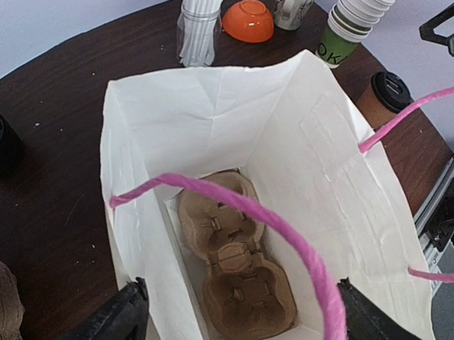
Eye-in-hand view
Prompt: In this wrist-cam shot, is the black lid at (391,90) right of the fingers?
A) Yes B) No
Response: A)

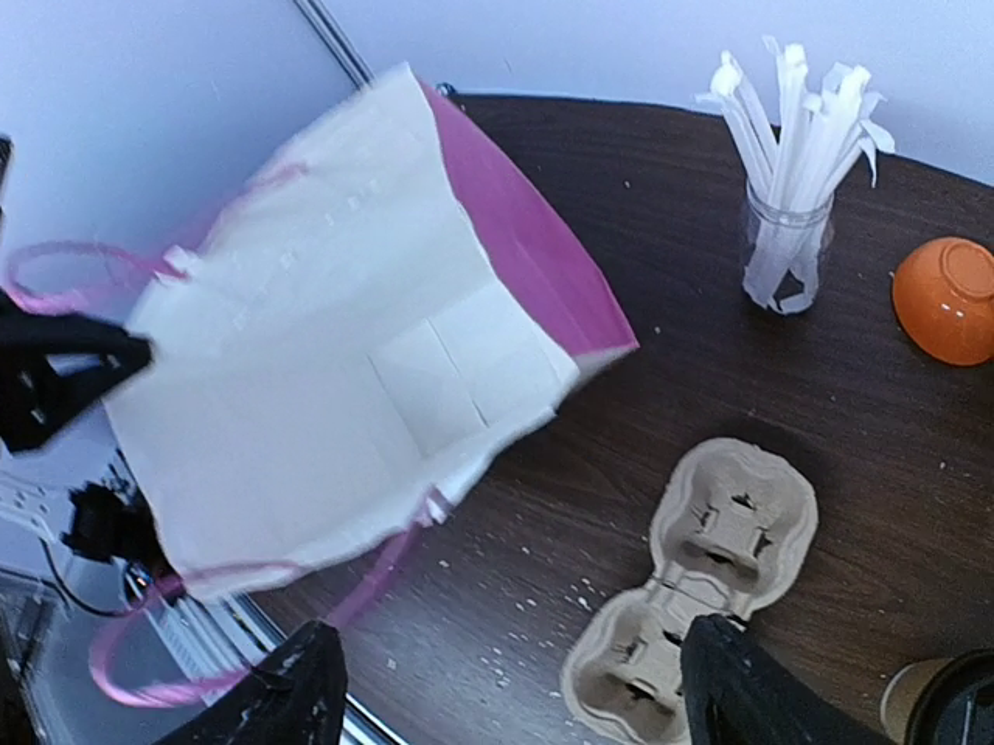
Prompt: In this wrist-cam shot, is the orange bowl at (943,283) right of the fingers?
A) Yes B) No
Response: A)

